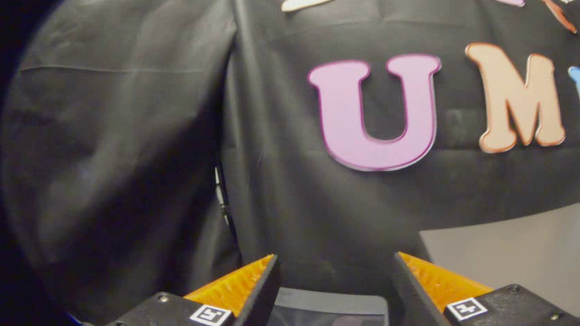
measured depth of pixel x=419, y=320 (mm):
72
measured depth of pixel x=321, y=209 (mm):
500
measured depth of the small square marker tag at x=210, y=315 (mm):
71
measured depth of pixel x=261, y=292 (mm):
106
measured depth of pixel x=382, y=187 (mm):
452
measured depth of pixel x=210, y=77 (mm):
499
